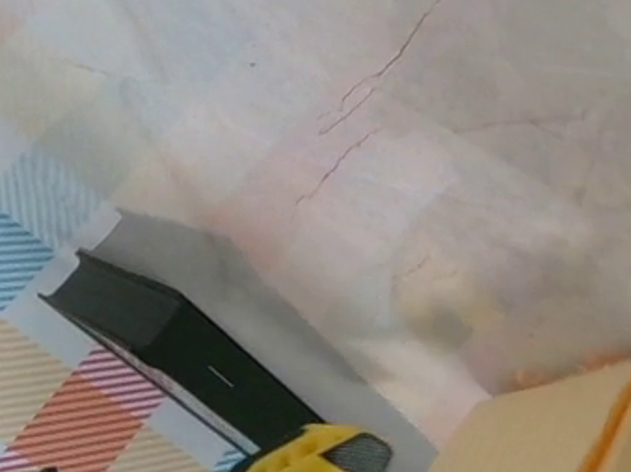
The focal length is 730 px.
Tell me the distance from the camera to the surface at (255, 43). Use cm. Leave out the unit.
13.9
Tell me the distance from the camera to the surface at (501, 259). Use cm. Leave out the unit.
14.6
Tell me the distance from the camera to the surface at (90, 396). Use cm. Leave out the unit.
74.5
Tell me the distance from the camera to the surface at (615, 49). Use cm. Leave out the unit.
8.3
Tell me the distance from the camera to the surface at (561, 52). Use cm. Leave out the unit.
9.0
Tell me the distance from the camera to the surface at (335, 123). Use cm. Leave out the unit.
14.5
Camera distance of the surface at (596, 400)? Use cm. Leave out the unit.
14.1
